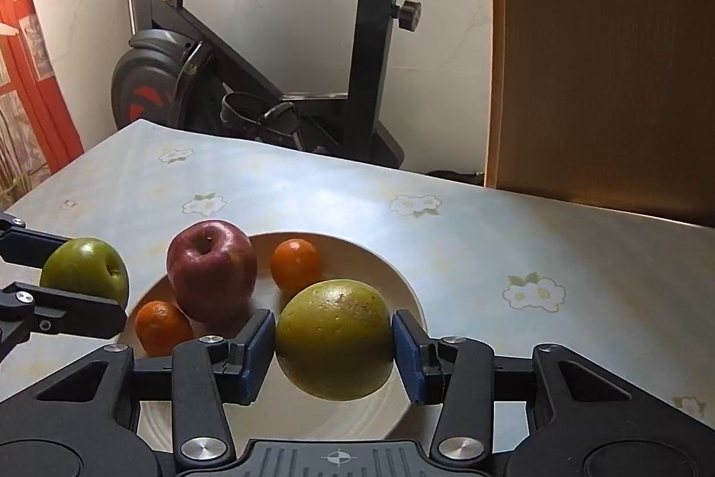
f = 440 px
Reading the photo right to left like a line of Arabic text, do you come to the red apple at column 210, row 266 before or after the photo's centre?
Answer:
after
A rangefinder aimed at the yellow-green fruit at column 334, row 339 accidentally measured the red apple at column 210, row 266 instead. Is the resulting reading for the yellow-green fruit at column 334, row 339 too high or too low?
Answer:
too high
